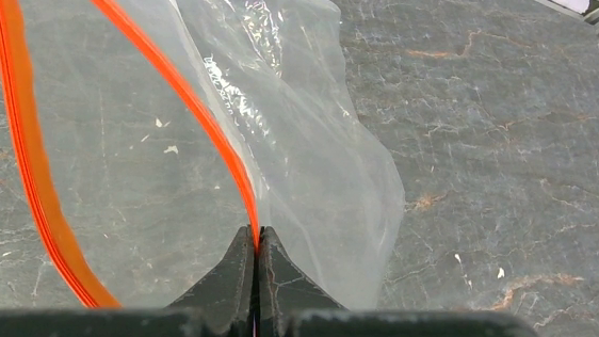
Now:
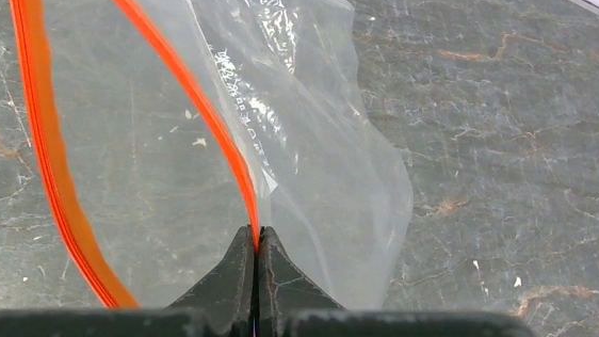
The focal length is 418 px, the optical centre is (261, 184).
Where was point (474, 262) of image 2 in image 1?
[456, 256]
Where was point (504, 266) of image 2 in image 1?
[486, 258]
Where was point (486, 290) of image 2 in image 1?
[470, 283]
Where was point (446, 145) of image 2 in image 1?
[420, 141]
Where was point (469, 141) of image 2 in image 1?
[443, 136]
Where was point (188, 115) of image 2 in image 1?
[158, 124]
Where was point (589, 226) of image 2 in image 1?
[568, 214]
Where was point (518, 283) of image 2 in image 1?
[501, 274]
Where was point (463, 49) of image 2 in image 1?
[430, 48]
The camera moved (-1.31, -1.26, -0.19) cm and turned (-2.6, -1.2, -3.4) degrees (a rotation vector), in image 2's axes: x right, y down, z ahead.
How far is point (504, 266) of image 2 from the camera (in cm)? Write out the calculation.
In image 1: (486, 258)
Lens distortion: small
Corrected for the turn = (486, 258) rotated by (2.6, 1.2, 3.4) degrees = (491, 253)
Disparity in x = 491 − 504 = -13 px
Pixels from centre = 491 − 261 = 230 px
Depth = (focal length × move right − pixels from centre × move ahead) / disparity = (418 × (-1.31) − 230 × (-0.19)) / (-13) = (-547.58 − (-43.7)) / (-13) = -503.88 / (-13) = 38.8 cm
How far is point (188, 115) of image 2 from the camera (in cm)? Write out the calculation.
In image 1: (158, 124)
Lens distortion: small
Corrected for the turn = (158, 124) rotated by (2.6, 1.2, 3.4) degrees = (171, 99)
Disparity in x = 171 − 188 = -17 px
Pixels from centre = 171 − 261 = -90 px
Depth = (focal length × move right − pixels from centre × move ahead) / disparity = (418 × (-1.31) − (-90) × (-0.19)) / (-17) = (-547.58 − 17.1) / (-17) = -564.68 / (-17) = 33.2 cm
